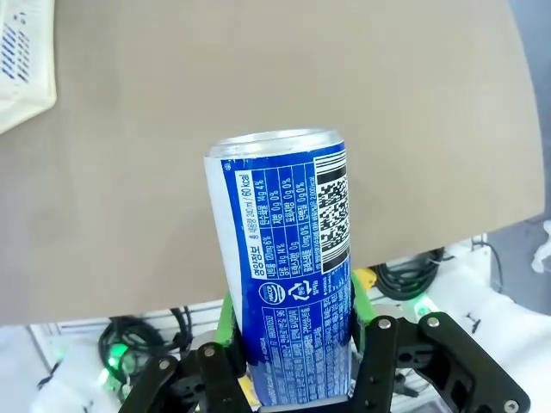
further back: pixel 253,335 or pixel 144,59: pixel 144,59
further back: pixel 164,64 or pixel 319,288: pixel 164,64
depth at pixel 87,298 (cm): 43
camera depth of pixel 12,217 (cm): 39
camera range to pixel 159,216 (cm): 41
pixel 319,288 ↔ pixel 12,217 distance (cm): 54
